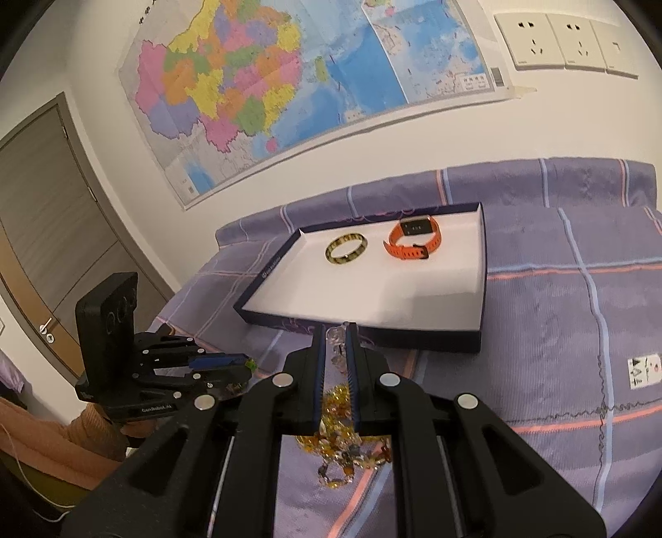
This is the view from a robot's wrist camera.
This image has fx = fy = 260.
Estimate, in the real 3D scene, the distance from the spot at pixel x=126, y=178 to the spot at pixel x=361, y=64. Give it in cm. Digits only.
119.9
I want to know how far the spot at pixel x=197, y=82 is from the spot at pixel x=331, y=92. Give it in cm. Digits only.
34.5
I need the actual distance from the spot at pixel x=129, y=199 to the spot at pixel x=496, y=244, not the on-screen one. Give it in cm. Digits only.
152.0
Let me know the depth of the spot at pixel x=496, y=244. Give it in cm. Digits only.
24.4
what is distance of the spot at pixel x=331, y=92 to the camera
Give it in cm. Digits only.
34.3
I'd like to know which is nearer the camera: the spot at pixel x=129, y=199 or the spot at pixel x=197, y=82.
spot at pixel x=197, y=82
